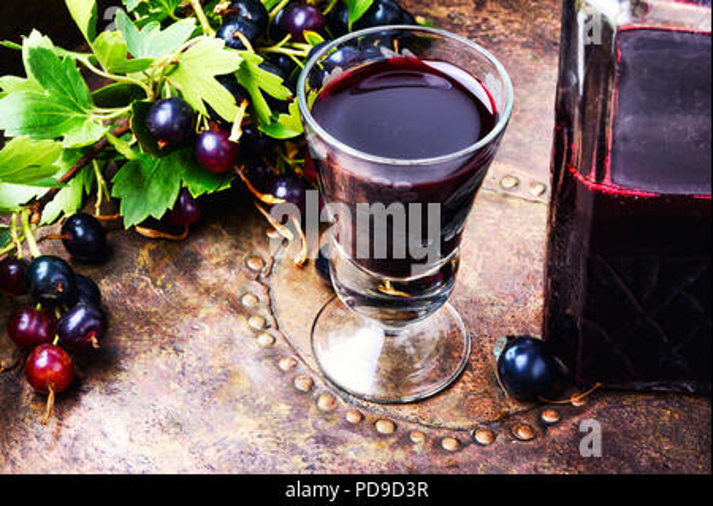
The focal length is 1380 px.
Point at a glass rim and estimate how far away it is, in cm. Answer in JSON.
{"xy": [406, 161], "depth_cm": 31.0}
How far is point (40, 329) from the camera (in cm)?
35.4
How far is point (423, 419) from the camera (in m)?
0.354
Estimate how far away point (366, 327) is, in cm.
38.3
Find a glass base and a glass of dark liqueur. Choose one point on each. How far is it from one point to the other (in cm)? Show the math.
Glass base: at (390, 354), depth ≈ 37.6 cm
Glass of dark liqueur: at (400, 199), depth ≈ 32.2 cm
Offset across the image ≈ 4.0 cm
Depth offset = 37.6 - 32.2 = 5.4 cm
Distance = √(offset across the image² + depth offset²) = √(4.0² + 5.4²) = 6.7 cm
